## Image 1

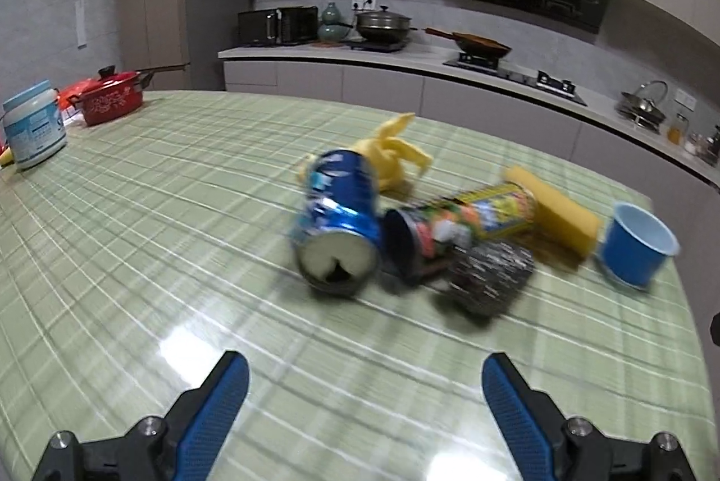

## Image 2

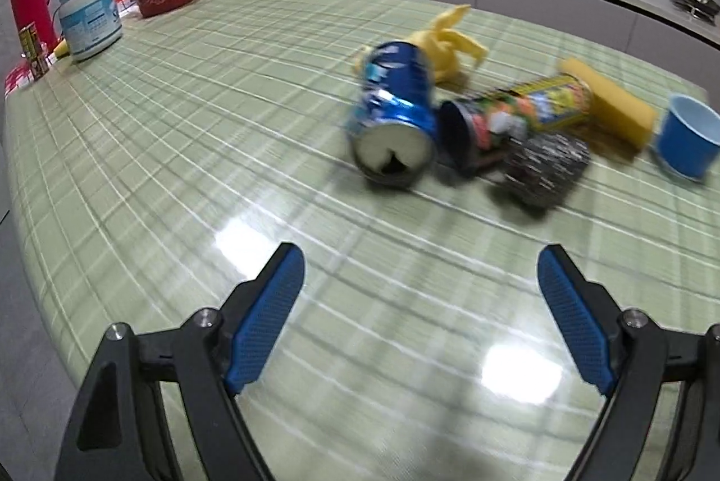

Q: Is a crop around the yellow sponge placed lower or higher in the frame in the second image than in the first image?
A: higher
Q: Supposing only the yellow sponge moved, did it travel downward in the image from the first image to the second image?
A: no
